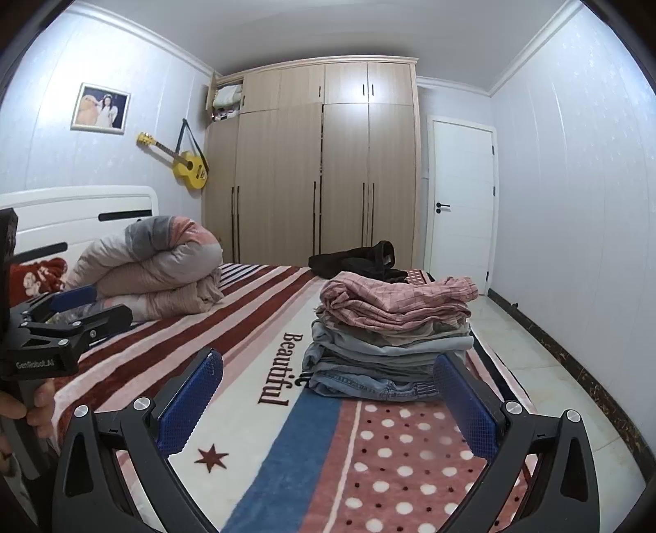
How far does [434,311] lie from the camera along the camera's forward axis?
38.0cm

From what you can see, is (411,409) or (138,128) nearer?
(411,409)

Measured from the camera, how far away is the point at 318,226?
7.179ft

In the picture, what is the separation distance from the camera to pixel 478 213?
2389mm

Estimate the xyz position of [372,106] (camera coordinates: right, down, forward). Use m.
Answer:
(0.406, -1.532, 1.838)

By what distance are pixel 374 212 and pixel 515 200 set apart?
149.8 centimetres

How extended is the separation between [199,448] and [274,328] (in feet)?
1.445

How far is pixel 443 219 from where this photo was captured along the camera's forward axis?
8.178 ft

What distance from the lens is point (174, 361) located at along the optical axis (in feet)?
1.599

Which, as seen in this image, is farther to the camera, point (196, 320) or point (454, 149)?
point (454, 149)

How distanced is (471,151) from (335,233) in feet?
6.084

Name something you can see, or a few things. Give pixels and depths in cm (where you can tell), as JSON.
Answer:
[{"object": "wardrobe", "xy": [320, 164], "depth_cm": 205.4}, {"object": "rolled quilt", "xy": [164, 271], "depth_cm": 71.1}, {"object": "striped blanket", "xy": [263, 320], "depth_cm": 75.9}, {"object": "white door", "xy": [461, 197], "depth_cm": 238.7}, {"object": "white headboard", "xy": [78, 213]}, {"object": "yellow guitar", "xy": [185, 164], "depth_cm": 191.4}]

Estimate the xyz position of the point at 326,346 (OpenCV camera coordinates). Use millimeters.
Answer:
(0, 115, 425)

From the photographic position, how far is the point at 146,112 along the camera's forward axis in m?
1.335

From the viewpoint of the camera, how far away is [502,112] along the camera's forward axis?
5.847 feet

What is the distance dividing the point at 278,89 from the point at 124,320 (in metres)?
2.599

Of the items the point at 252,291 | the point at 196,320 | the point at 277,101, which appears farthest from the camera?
the point at 277,101

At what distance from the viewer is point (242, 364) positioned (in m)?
0.515
